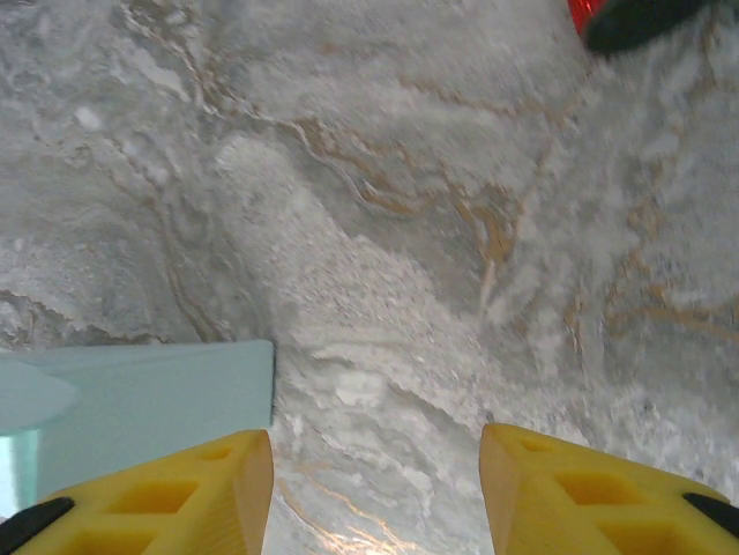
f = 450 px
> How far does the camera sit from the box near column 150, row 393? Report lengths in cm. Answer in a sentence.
The camera sees the box near column 150, row 393 at a depth of 15.3 cm.
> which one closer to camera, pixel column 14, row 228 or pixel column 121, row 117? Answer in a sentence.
Looking at pixel column 14, row 228 and pixel column 121, row 117, what sits nearer the lens is pixel column 121, row 117.
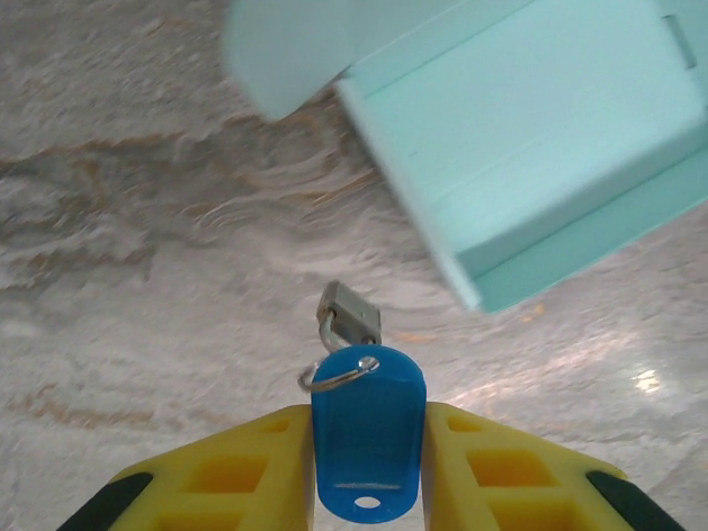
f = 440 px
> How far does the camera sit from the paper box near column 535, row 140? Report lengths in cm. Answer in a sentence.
The camera sees the paper box near column 535, row 140 at a depth of 20.2 cm.
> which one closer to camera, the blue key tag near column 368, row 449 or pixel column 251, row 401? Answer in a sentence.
Looking at the blue key tag near column 368, row 449 and pixel column 251, row 401, what sits nearer the lens is the blue key tag near column 368, row 449.
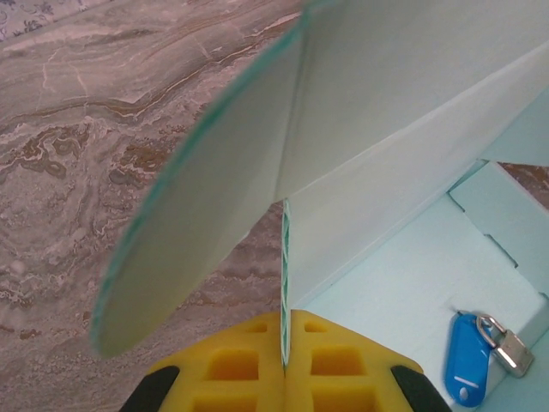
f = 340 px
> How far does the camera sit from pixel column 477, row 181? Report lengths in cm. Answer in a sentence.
The camera sees pixel column 477, row 181 at a depth of 21.1 cm.
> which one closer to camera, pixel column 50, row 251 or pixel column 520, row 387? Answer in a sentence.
Looking at pixel column 50, row 251 and pixel column 520, row 387, what sits nearer the lens is pixel column 520, row 387.
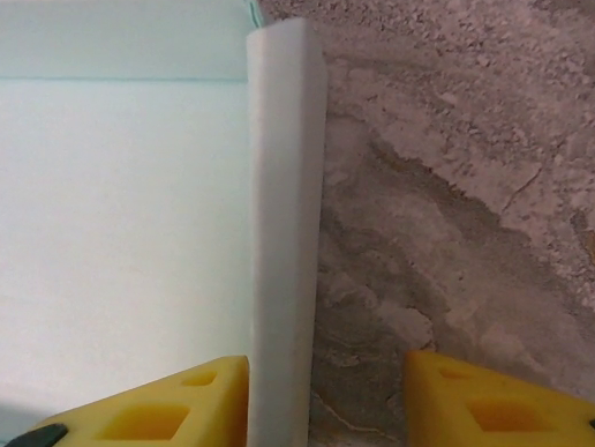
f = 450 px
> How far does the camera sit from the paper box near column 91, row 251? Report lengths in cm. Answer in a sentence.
The camera sees the paper box near column 91, row 251 at a depth of 11.6 cm.
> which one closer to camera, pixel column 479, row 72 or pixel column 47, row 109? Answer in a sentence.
Looking at pixel column 479, row 72 and pixel column 47, row 109, what sits nearer the lens is pixel column 479, row 72.
